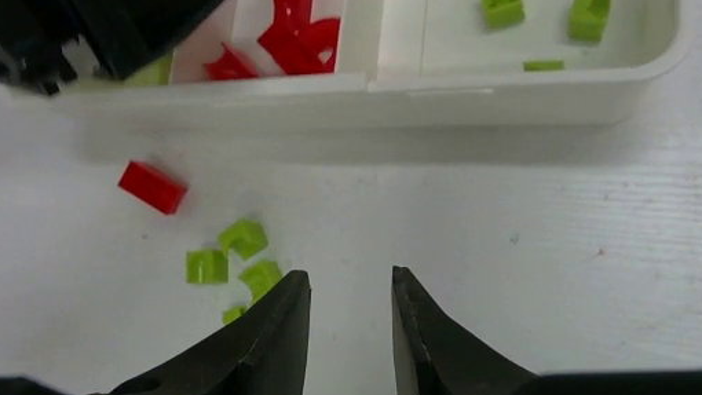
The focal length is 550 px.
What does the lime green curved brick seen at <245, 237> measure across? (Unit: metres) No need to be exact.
The breadth of the lime green curved brick seen at <245, 237> is about 0.02 metres.
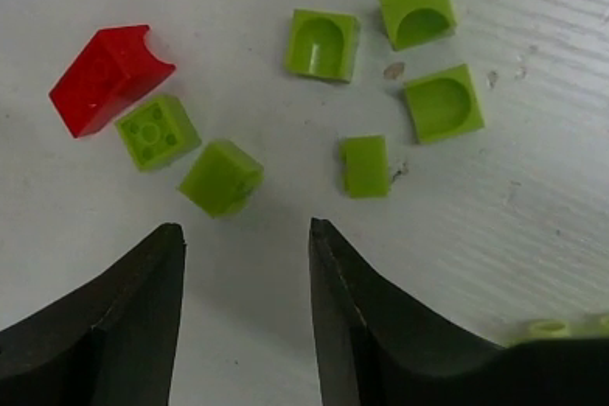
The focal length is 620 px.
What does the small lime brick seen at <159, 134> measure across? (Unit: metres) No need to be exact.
The breadth of the small lime brick seen at <159, 134> is about 0.02 metres.
